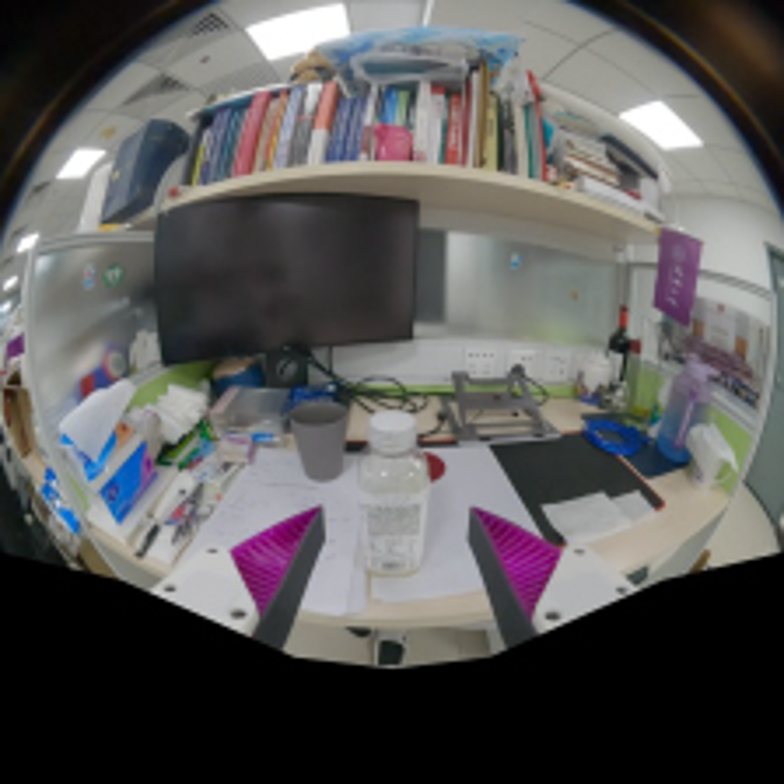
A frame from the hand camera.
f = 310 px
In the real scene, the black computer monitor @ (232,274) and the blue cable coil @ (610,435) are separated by 85.3 centimeters, point to point.
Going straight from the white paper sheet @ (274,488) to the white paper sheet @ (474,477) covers 30.5 centimeters.
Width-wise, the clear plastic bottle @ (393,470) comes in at 5.1 centimeters.
